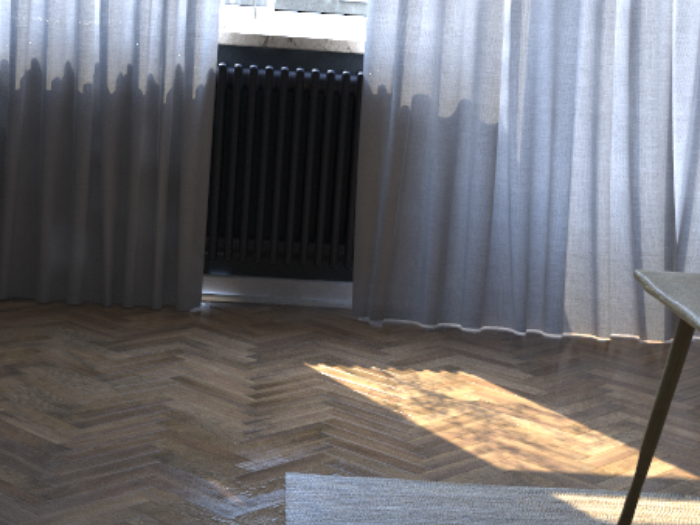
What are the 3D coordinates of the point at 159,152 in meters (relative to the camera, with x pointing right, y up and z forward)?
(-0.56, 0.32, 4.02)

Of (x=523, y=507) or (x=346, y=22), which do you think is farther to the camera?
(x=346, y=22)

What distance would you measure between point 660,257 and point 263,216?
47.1 inches

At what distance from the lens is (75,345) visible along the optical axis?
364 centimetres

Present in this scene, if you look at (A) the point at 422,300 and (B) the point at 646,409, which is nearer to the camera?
(B) the point at 646,409

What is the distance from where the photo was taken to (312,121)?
4.10m

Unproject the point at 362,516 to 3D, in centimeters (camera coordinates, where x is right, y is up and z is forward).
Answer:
(2, -47, 255)

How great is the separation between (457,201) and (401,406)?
39.8 inches

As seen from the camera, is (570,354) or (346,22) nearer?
(570,354)

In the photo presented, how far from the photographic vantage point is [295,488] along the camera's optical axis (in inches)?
105

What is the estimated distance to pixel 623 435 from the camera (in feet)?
10.5

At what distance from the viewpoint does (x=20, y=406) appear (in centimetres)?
308

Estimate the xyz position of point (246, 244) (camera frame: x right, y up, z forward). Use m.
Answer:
(-0.31, 0.05, 4.16)

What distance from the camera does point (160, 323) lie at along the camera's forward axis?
3953mm

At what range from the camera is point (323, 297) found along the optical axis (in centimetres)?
434

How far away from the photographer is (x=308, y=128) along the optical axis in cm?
410

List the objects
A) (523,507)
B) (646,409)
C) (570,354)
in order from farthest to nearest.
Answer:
(570,354) > (646,409) > (523,507)

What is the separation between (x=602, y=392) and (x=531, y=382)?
0.60 ft

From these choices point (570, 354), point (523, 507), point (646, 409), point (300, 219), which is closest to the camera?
point (523, 507)

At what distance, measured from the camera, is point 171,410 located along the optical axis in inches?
123

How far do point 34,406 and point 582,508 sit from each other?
1.23 meters

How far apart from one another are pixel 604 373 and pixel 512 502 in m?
1.14

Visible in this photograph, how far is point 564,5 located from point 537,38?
123mm
